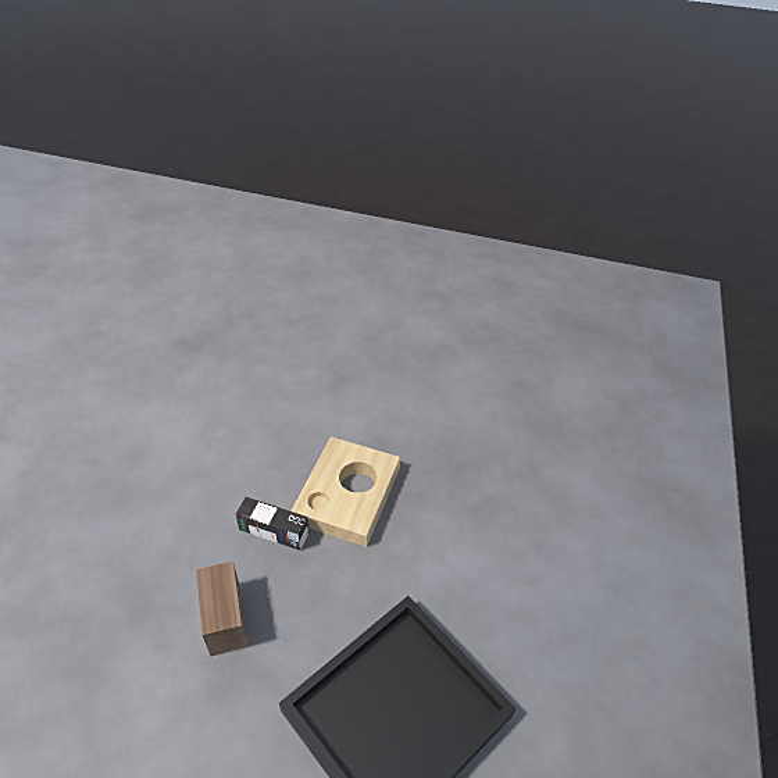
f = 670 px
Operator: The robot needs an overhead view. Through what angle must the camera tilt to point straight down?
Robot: 44 degrees
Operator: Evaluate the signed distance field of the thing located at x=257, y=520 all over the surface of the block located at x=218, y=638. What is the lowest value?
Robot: 4 cm
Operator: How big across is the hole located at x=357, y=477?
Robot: 3 cm
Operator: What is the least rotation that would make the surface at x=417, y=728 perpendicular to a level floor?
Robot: 90 degrees
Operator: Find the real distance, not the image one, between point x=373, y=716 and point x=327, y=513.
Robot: 15 cm
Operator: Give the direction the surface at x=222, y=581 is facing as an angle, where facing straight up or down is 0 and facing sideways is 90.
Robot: 0 degrees
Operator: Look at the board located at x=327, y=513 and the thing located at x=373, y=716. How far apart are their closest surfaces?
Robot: 6 cm
